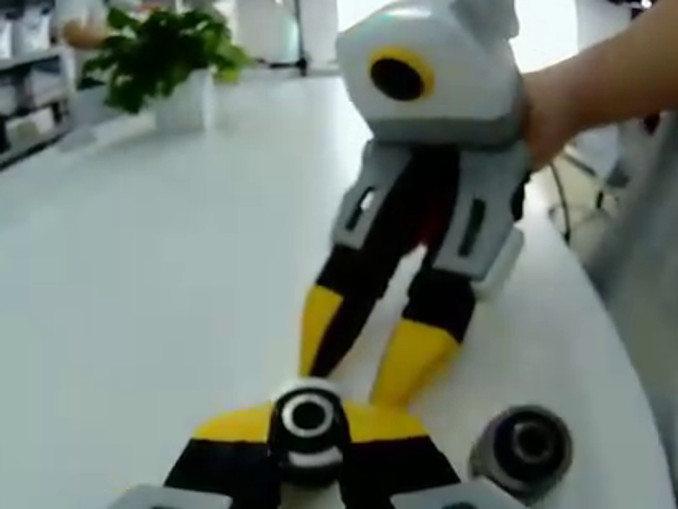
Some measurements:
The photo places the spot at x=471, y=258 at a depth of 13 cm.
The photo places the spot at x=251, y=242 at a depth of 27 cm.
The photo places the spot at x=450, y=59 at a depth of 11 cm.
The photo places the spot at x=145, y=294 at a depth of 21 cm.
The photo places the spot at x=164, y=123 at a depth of 65 cm.
